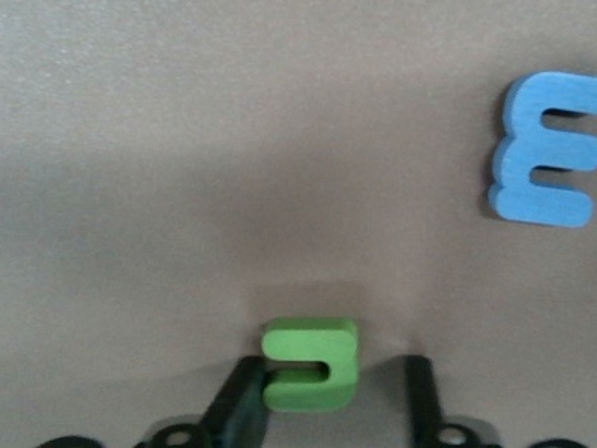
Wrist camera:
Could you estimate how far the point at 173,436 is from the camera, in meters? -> approximately 0.123 meters
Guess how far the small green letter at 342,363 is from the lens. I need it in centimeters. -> approximately 14.5 centimeters
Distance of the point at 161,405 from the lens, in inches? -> approximately 6.5 inches
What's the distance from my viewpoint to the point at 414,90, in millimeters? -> approximately 137 millimeters
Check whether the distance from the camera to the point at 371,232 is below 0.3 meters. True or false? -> true
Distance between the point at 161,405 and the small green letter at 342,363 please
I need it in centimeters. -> approximately 5.3 centimeters
